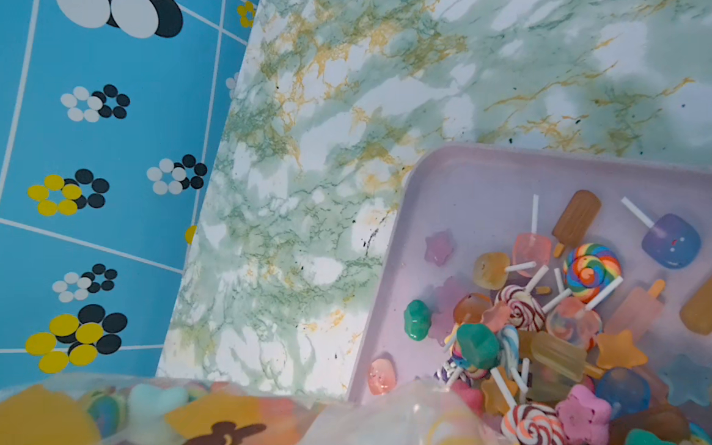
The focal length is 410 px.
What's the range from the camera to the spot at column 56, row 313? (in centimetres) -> 55.7
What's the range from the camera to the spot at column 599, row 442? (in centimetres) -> 14.4
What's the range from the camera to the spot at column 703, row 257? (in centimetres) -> 15.9
